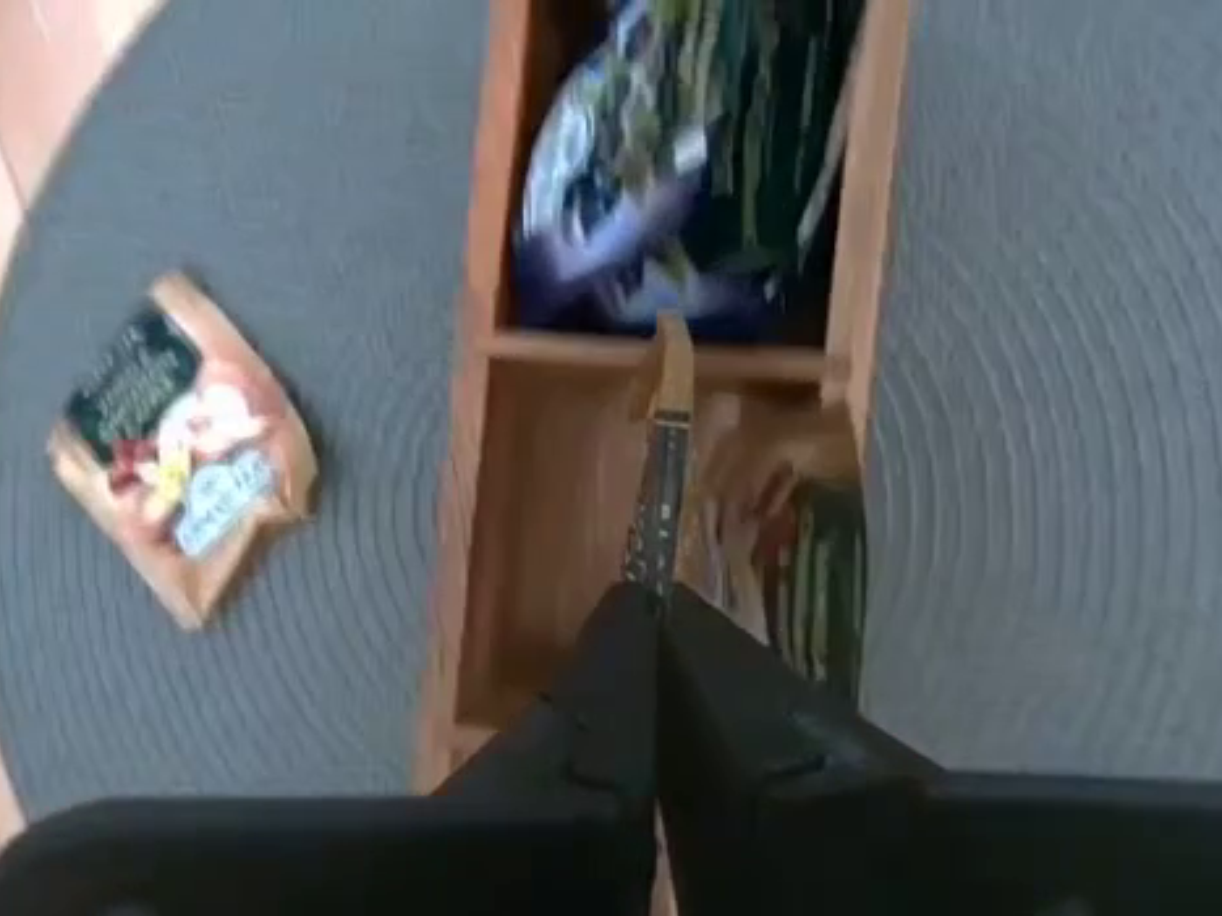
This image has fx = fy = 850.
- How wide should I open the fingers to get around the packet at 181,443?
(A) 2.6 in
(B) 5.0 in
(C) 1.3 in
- (A) 2.6 in
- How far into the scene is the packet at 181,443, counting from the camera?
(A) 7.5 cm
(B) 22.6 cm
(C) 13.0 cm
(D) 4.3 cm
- (B) 22.6 cm
